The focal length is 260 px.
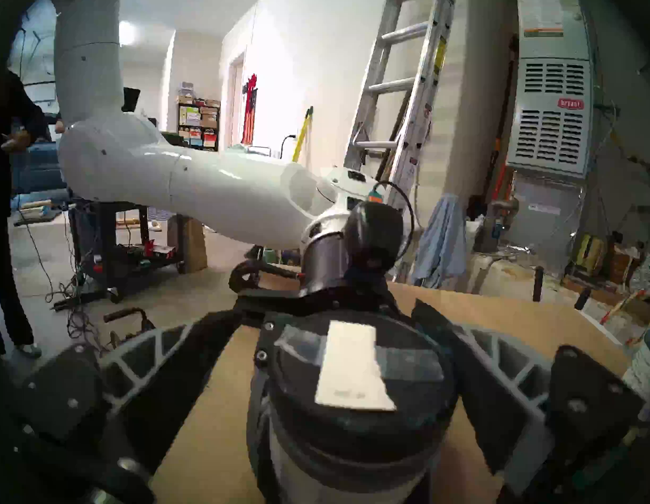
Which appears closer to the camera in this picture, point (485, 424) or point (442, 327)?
point (485, 424)

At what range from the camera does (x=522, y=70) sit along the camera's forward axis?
93.7cm

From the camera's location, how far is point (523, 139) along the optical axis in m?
1.006

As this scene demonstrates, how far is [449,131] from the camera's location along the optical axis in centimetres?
124.4

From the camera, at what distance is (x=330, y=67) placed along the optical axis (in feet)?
6.439

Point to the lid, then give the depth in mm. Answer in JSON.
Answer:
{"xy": [353, 375], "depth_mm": 81}

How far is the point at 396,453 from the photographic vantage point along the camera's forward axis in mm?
65

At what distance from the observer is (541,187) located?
1085 millimetres

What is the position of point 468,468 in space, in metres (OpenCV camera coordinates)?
(0.084, 0.128, 0.125)

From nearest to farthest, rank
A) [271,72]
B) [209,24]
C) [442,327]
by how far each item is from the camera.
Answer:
[442,327]
[271,72]
[209,24]

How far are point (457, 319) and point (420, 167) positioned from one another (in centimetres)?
129.2

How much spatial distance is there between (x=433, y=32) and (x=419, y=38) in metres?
0.302

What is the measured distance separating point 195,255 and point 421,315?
225.2 cm

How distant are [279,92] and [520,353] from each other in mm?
3157

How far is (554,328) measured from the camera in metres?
0.273

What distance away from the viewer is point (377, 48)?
4.127 feet

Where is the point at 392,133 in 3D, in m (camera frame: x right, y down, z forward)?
(0.409, -0.718, 1.500)

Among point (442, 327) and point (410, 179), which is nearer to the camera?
point (442, 327)
